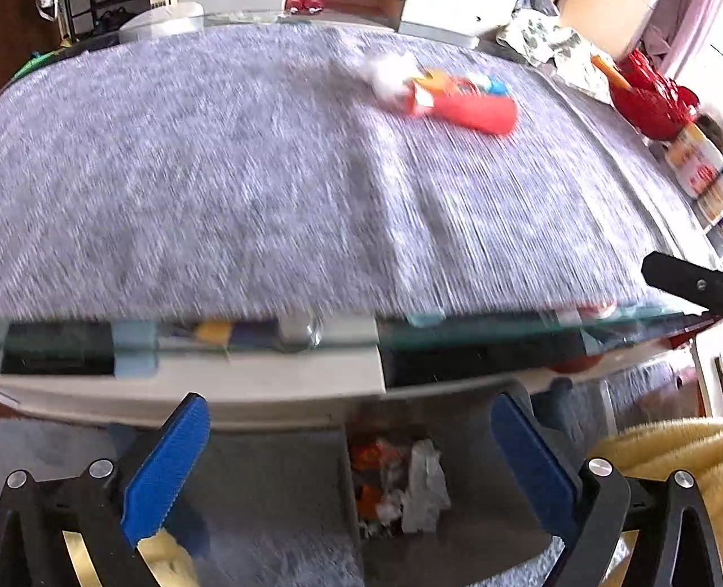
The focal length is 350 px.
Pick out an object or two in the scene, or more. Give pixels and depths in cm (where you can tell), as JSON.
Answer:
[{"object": "red basket", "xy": [651, 97]}, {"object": "white crumpled tissue", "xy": [387, 73], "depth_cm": 23.5}, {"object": "red cup", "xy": [464, 106], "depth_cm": 23.6}, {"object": "dark bin", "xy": [464, 499], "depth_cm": 38.6}]

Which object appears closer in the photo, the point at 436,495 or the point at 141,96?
the point at 141,96

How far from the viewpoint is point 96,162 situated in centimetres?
17.2

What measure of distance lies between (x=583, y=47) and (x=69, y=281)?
1.95m

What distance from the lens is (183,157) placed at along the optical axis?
183 mm

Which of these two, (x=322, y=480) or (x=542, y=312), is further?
(x=322, y=480)

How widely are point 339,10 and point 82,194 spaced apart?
165.4 centimetres

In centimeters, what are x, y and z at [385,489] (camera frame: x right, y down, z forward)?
(3.3, 26.0, 40.9)

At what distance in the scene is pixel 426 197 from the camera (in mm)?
197

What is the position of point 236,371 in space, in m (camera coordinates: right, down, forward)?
(-0.108, 0.067, 0.283)

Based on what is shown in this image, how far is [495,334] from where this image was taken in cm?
16.8

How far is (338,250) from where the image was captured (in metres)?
0.17

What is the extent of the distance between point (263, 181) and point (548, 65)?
5.515ft

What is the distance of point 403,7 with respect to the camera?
3.573 ft

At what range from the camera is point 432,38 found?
1217 millimetres

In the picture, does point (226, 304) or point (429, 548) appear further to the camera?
point (429, 548)

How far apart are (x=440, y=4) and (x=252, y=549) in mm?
1799

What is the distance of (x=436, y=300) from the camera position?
0.16 metres
